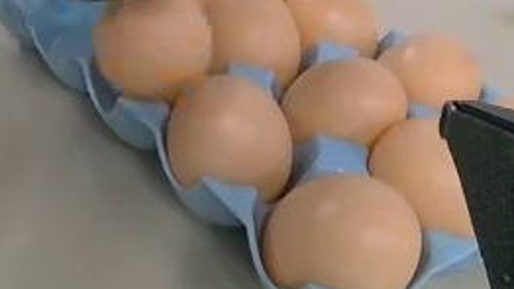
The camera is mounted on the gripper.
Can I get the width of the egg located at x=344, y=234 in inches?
Approximately 1.8 inches
